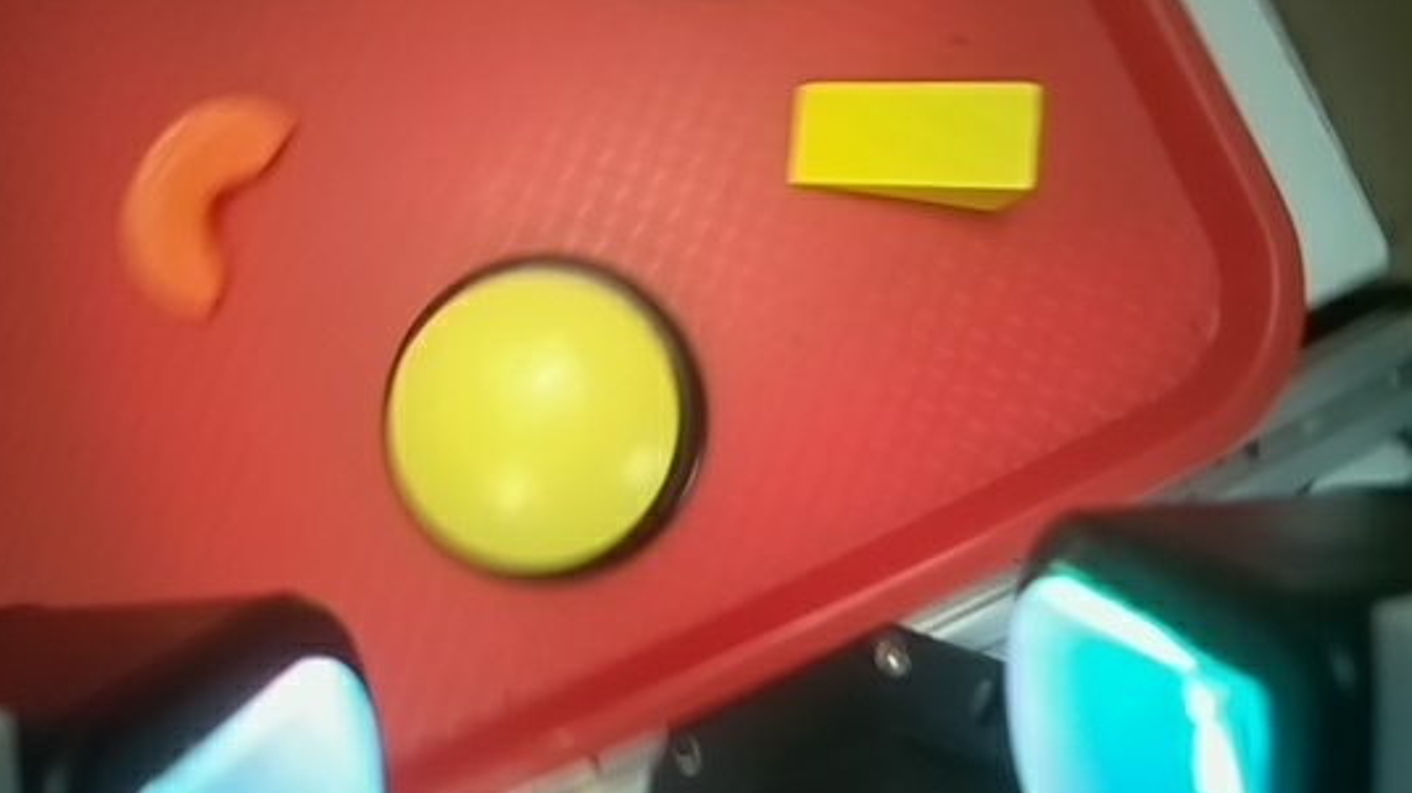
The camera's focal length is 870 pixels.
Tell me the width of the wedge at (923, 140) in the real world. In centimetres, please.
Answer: 3.3 centimetres
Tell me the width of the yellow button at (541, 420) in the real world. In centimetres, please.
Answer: 8.0 centimetres
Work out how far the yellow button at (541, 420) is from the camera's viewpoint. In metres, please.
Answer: 0.211 metres
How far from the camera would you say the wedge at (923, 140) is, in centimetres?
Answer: 24.1 centimetres
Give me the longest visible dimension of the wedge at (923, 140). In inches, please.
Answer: 2.7 inches
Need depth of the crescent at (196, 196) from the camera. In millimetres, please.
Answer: 242 millimetres
